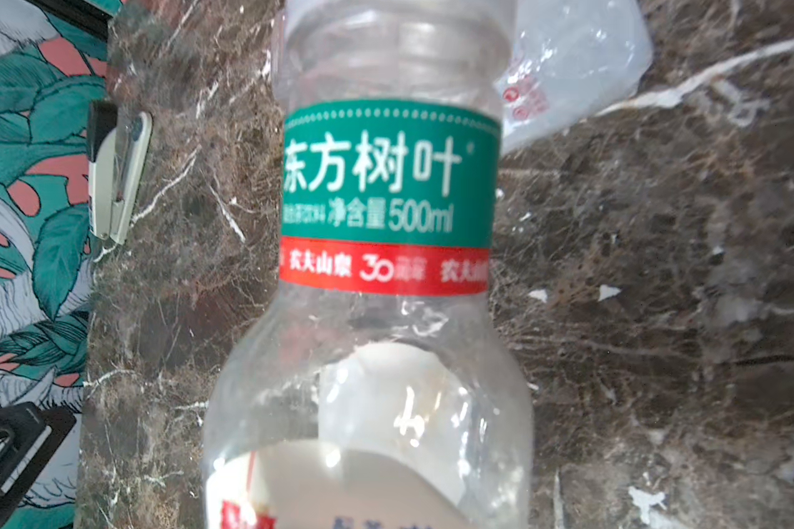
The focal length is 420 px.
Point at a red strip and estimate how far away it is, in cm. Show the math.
Position in the image: (365, 268)
Endpoints: (280, 262), (488, 275)
Size in the image = sqrt((488 - 280)^2 + (275 - 262)^2) = 208 px
Physical size: about 3.6 cm
Depth = focal length * physical size / size in the image = 420 * 3.6 / 208 = 7.3 cm
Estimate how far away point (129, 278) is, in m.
0.513
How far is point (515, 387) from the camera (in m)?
0.076
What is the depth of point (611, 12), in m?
0.138
